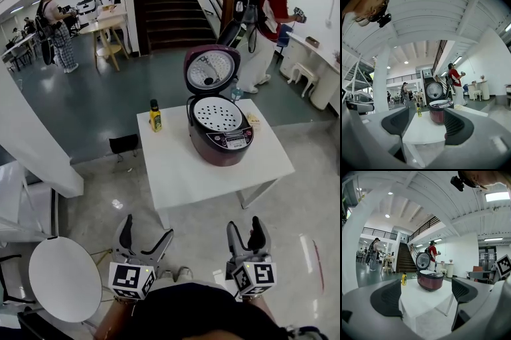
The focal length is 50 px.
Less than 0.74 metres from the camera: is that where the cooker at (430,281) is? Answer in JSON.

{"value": true}

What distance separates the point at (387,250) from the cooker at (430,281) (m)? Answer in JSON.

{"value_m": 5.93}

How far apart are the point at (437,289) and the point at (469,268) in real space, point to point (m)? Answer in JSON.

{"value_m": 2.57}

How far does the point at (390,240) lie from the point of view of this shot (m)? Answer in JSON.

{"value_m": 4.65}

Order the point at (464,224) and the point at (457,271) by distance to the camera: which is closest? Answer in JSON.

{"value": "point at (464,224)"}

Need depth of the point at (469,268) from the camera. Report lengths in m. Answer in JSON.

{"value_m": 2.01}

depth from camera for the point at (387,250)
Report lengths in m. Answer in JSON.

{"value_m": 4.61}

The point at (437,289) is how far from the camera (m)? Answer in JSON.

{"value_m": 0.47}

